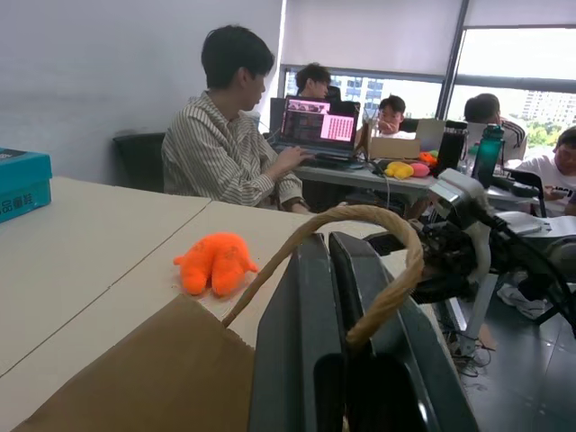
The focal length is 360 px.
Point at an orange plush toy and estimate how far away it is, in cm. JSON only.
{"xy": [219, 258], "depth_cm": 48.3}
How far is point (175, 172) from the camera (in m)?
1.02
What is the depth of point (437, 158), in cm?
123.5
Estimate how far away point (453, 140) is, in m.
1.16
